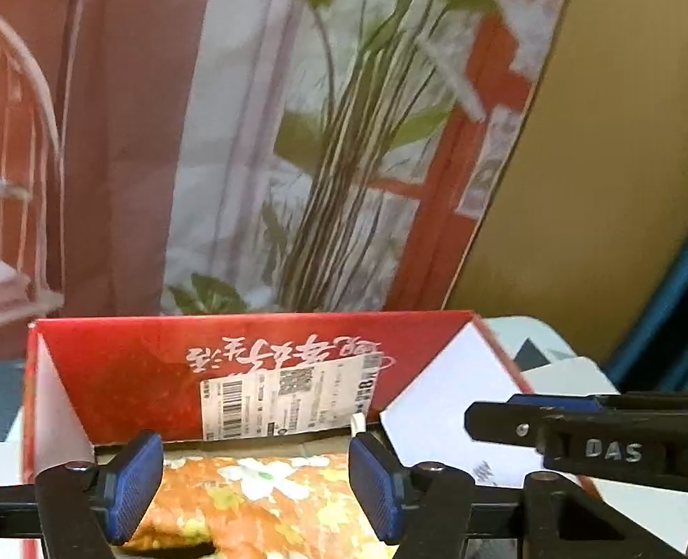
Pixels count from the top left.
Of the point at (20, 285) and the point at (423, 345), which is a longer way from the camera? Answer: The point at (20, 285)
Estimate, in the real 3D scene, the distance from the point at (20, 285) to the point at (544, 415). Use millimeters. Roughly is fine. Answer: 479 mm
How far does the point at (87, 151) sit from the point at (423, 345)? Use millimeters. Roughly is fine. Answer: 326 mm
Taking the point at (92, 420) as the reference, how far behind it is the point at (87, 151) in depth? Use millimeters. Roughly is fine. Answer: 111 mm
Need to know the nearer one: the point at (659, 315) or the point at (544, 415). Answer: The point at (544, 415)
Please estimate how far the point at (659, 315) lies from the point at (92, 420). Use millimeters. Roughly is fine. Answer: 684 mm
